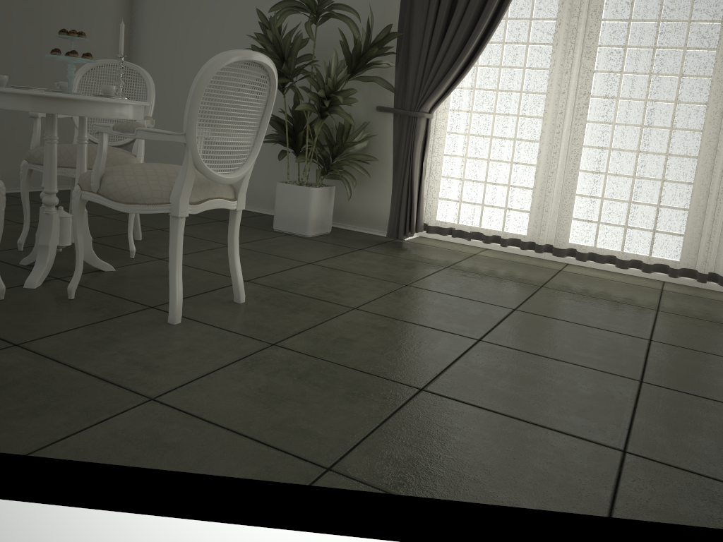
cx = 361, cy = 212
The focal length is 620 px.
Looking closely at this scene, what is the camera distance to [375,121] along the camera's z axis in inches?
186

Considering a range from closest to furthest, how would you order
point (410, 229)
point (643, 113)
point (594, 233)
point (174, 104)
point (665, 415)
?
point (665, 415), point (643, 113), point (594, 233), point (410, 229), point (174, 104)

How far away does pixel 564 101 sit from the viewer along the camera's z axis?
13.1 ft

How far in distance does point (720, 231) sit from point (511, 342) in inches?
76.7

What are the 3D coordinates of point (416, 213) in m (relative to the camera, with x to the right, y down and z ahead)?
(0.38, 0.01, 4.30)

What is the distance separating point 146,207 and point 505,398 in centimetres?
146

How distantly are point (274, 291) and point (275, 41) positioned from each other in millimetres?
1801

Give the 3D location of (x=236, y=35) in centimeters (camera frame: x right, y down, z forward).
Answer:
(-106, -150, 528)

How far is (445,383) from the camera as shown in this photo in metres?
2.08

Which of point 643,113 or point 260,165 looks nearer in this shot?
point 643,113

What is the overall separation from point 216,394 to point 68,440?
1.41 ft

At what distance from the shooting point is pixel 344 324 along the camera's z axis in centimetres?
259

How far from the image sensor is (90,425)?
1.59m

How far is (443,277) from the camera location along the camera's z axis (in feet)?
11.8

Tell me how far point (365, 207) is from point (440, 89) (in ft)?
3.78

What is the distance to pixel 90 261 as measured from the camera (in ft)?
9.72

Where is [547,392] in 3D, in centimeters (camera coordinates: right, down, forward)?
(62, 61, 209)

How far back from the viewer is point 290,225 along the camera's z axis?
4458mm

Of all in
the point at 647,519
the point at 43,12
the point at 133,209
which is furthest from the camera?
the point at 43,12

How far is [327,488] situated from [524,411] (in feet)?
2.25

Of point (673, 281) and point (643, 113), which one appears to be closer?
point (643, 113)

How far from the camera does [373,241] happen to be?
449cm

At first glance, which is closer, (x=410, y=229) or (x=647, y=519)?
(x=647, y=519)
